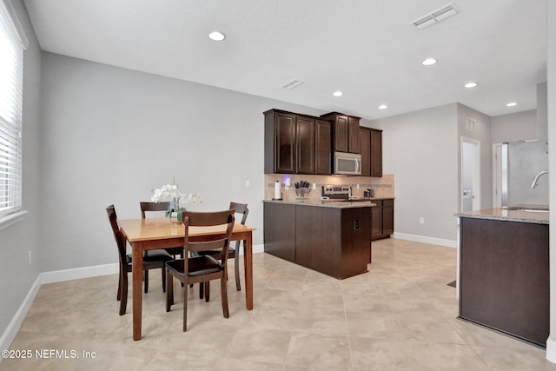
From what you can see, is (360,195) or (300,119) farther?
(360,195)

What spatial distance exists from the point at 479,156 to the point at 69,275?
22.6 feet

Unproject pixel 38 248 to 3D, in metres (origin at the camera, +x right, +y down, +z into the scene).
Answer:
(-2.53, 0.67, 3.14)

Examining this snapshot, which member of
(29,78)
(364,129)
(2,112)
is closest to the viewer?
(2,112)

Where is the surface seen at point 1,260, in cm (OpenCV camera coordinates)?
(-176, 48, 189)

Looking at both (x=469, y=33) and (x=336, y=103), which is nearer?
(x=469, y=33)

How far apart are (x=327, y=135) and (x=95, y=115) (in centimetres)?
351

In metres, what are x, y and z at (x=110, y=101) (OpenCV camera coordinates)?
(-2.01, -1.01, 3.56)

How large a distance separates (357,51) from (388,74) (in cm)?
86

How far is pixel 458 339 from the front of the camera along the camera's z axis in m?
2.07

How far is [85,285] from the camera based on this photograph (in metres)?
3.14

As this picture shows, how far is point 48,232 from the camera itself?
3.23 meters

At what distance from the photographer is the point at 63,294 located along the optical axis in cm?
288

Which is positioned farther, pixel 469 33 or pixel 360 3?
pixel 469 33

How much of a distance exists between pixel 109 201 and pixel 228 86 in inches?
87.5

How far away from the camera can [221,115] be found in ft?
14.4

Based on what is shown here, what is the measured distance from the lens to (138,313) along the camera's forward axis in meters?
2.04

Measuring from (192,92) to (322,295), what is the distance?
3127 mm

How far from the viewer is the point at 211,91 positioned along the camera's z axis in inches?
169

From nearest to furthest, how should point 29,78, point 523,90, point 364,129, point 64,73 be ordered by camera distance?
point 29,78
point 64,73
point 523,90
point 364,129

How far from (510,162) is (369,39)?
1955 millimetres

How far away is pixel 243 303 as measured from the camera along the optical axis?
8.75 feet

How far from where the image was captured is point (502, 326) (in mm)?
2150
